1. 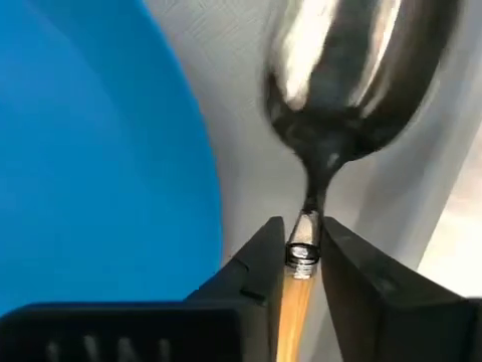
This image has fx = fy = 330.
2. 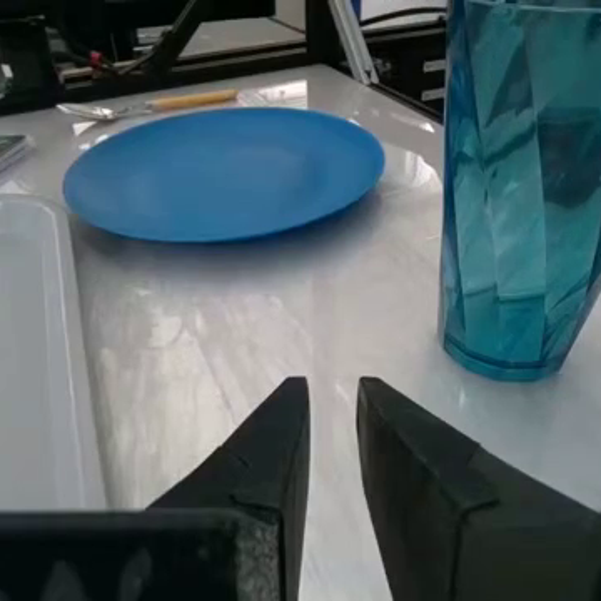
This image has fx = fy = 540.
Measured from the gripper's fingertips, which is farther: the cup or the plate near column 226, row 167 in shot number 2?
the plate

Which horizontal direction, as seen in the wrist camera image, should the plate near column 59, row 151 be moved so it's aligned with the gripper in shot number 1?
right

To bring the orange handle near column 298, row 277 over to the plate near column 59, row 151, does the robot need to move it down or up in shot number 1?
up

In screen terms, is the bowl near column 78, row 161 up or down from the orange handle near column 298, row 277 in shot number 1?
up

